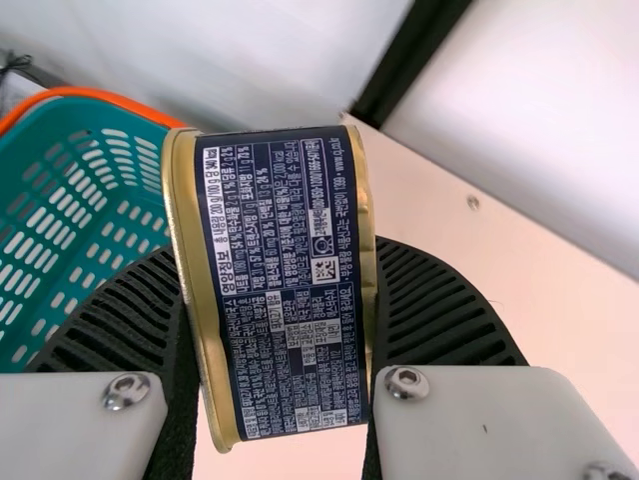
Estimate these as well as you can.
[request] How wide should I open the fingers to get around the can?
[reply] 1.9 in
[request] Can you tell me whether the teal basket or the can is closer to the camera?
[reply] The can
[request] Quick one: depth of the black strip at column 431, row 19?
[reply] 11.8 in
